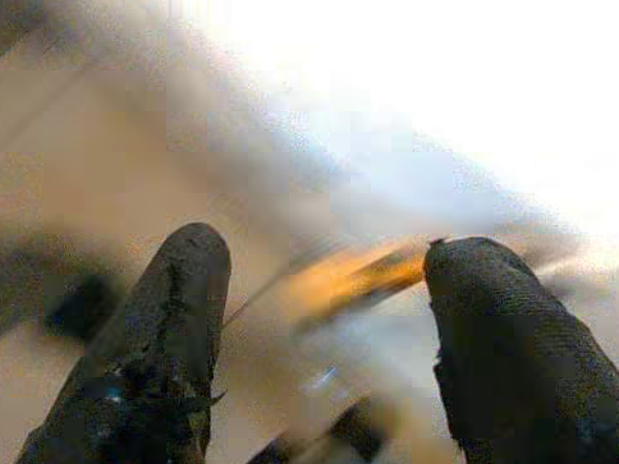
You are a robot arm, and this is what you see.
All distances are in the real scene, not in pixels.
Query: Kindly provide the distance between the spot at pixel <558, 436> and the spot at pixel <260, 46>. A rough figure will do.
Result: approx. 0.16 metres
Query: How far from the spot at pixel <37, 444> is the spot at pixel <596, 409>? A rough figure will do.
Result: approx. 0.07 metres
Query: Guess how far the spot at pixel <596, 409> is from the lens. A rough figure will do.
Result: approx. 0.06 metres
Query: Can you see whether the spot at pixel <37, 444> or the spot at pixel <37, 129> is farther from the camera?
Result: the spot at pixel <37, 129>
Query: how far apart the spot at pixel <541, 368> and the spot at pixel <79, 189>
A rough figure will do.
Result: approx. 0.91 metres
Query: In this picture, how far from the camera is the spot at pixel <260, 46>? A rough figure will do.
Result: approx. 0.19 metres
